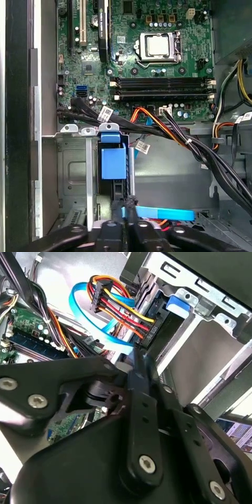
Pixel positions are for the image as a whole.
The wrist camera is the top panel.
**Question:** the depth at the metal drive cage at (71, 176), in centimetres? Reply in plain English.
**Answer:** Roughly 32.0 centimetres.

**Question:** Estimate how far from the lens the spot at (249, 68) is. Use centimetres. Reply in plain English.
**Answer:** Estimated at 35.4 centimetres.

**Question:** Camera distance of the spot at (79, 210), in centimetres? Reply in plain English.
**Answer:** Its depth is about 30.5 centimetres.

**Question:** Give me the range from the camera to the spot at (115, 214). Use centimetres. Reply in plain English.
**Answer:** About 17.2 centimetres from the camera.

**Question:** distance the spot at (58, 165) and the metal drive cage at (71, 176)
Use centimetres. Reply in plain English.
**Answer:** Best guess: 2.6 centimetres.

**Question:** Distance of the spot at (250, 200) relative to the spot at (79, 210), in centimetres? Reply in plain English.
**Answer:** Best guess: 22.1 centimetres.

